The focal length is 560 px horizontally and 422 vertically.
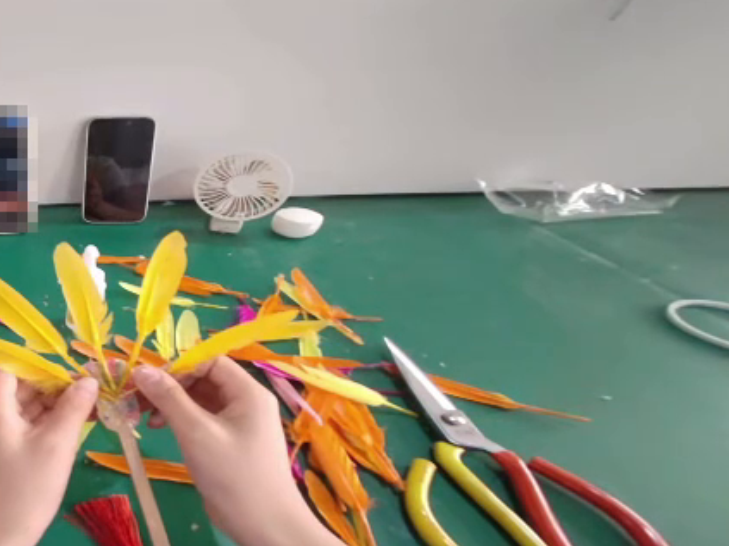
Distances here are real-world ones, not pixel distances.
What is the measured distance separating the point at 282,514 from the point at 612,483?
259 millimetres

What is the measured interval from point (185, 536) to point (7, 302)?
0.20 metres

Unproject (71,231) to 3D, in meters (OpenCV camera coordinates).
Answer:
(-0.278, -0.071, 0.580)

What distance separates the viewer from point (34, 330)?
26.1cm

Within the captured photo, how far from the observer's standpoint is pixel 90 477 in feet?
0.99

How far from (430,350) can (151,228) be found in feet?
1.03

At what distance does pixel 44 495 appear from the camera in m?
0.21

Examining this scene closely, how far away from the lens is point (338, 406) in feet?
1.40

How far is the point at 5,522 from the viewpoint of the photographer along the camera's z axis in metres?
0.19

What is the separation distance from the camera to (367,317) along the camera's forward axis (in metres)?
0.56

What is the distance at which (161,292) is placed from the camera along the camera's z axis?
300 millimetres

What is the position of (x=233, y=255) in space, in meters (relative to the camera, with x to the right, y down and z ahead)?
(-0.114, -0.029, 0.624)

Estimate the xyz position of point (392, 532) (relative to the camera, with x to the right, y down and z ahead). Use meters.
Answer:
(0.019, 0.188, 0.358)

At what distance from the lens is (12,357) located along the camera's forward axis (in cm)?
24.7

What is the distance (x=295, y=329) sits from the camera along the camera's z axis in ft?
1.68
